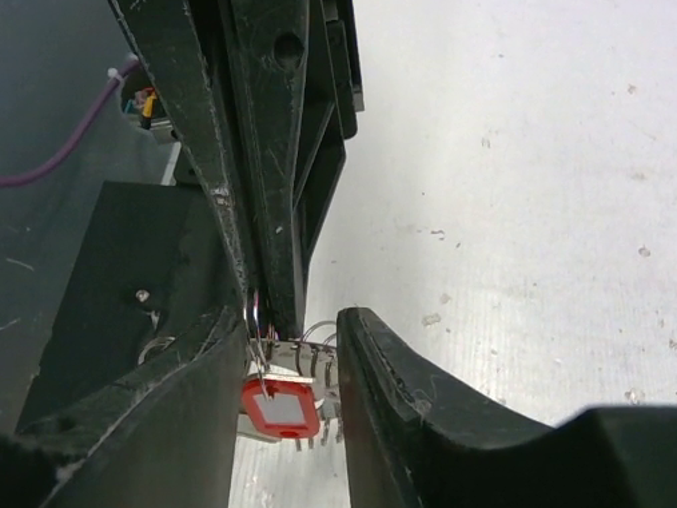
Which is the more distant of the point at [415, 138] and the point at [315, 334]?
the point at [415, 138]
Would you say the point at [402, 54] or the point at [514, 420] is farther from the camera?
the point at [402, 54]
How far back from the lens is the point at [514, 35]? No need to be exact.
47 centimeters
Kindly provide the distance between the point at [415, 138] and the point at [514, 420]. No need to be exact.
37 centimeters
